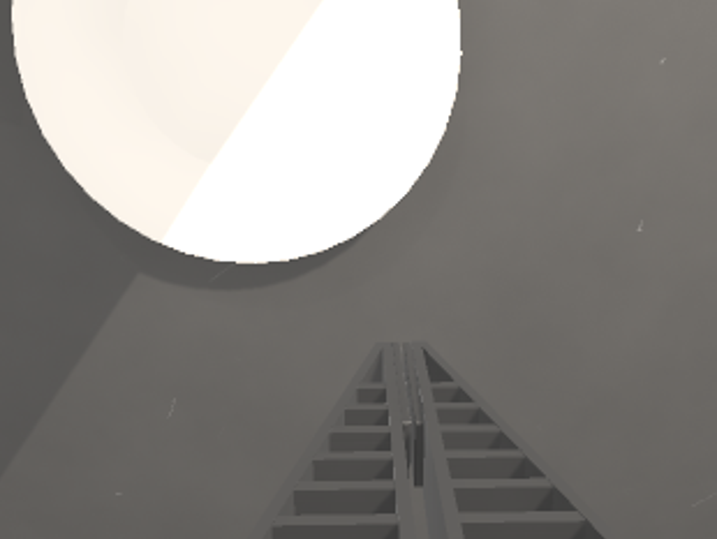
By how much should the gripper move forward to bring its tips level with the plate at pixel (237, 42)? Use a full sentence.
In the gripper's forward direction, the gap from the tips to the plate at pixel (237, 42) measures 17.4 centimetres.

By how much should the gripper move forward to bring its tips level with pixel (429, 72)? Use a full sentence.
In the gripper's forward direction, the gap from the tips to pixel (429, 72) measures 16.6 centimetres.

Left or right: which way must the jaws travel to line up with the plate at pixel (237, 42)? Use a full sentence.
In the photo, the plate at pixel (237, 42) is found to the left of the gripper.

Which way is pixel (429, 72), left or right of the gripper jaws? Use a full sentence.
Aligning the TCP with pixel (429, 72) requires a shift to the right.

